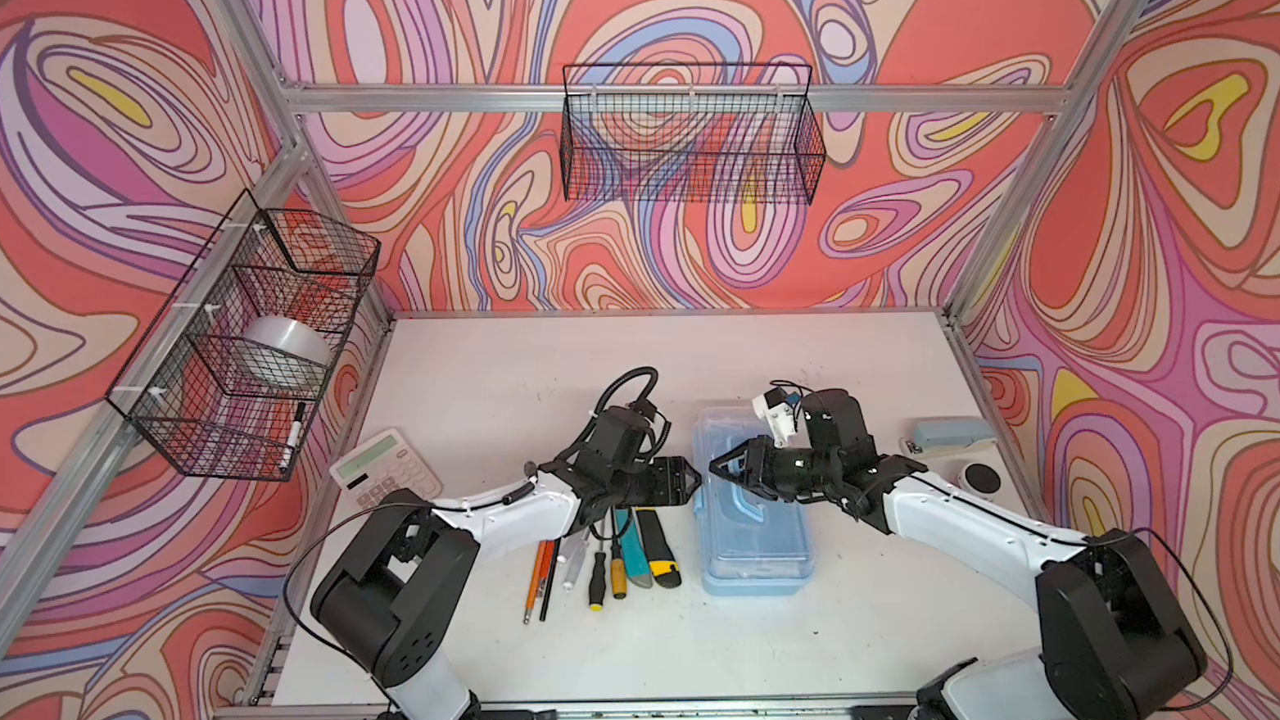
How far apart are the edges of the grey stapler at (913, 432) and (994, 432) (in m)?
0.14
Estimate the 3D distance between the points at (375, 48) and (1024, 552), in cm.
101.6
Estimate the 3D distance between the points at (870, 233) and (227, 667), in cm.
124.3
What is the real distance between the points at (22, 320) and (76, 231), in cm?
10.7
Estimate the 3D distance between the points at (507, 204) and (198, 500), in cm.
65.4
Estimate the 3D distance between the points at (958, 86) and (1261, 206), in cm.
42.9
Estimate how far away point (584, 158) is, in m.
1.04
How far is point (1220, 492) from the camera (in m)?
0.70
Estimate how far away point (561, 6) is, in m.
0.85
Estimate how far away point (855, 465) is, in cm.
69.5
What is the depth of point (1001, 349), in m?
1.13
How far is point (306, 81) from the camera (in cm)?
90.7
